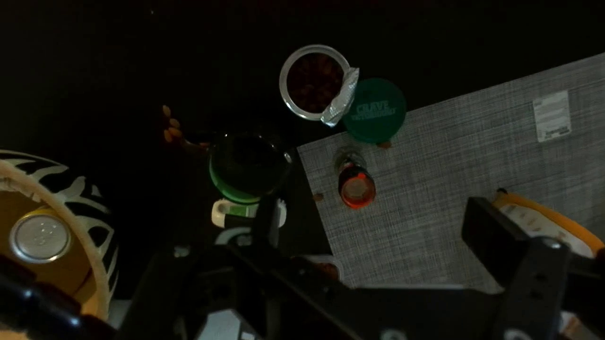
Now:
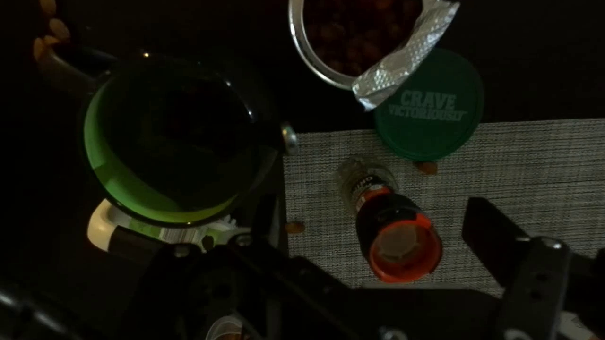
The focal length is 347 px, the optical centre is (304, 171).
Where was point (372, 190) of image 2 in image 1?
[344, 166]
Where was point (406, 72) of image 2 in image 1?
[344, 104]
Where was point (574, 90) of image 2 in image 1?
[460, 78]
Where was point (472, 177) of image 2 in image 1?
[414, 143]
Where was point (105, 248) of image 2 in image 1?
[222, 225]
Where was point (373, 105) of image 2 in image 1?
[334, 123]
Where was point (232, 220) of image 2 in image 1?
[282, 200]
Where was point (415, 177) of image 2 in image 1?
[380, 151]
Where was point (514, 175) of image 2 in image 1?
[440, 136]
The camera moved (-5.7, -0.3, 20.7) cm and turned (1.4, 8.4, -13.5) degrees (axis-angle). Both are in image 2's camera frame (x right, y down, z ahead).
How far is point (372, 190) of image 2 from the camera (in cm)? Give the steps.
In image 1: (344, 166)
Lens distortion: small
Without the rotation = (344, 166) rotated by (-1.4, -8.4, 13.5) degrees = (292, 178)
Disparity in x = 292 - 372 = -80 px
Pixels from centre = 292 - 304 = -12 px
Depth = (focal length · move right - pixels from centre · move ahead) / disparity = (347 · (-5.7) - (-12) · 20.7) / (-80) = (-1977.9 - (-248.4)) / (-80) = -1729.5 / (-80) = 21.6 cm
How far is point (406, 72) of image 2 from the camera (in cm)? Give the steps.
In image 1: (344, 104)
Lens distortion: small
Without the rotation = (344, 104) rotated by (-1.4, -8.4, 13.5) degrees = (307, 118)
Disparity in x = 307 - 406 = -99 px
Pixels from centre = 307 - 304 = 3 px
Depth = (focal length · move right - pixels from centre · move ahead) / disparity = (347 · (-5.7) - 3 · 20.7) / (-99) = (-1977.9 - 62.1) / (-99) = -2040 / (-99) = 20.6 cm
